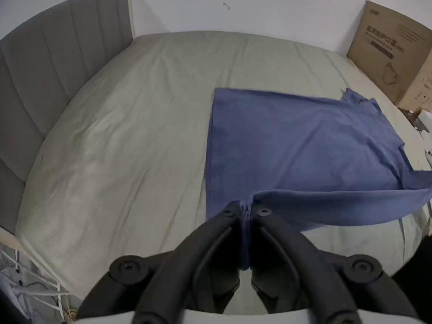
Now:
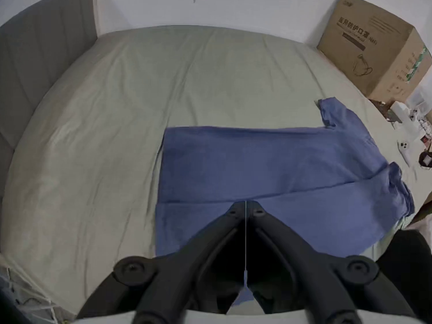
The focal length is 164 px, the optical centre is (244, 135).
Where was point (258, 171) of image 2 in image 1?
[305, 168]
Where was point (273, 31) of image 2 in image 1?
[304, 38]
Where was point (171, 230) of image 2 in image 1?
hidden
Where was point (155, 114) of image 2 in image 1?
[203, 110]
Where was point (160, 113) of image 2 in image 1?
[209, 110]
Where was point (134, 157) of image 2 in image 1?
[184, 150]
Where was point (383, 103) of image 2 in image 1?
[411, 112]
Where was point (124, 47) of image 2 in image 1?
[163, 48]
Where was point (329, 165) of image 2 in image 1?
[366, 166]
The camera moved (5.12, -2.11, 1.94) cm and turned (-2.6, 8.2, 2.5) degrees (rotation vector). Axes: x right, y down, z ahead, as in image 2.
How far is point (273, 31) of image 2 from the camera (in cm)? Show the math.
Match in image 1: (304, 38)
Lens distortion: too large to triangulate
Estimated depth ≈ 93.1 cm
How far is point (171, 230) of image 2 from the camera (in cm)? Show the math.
Match in image 1: hidden, so can't triangulate
Estimated depth ≈ 20.4 cm
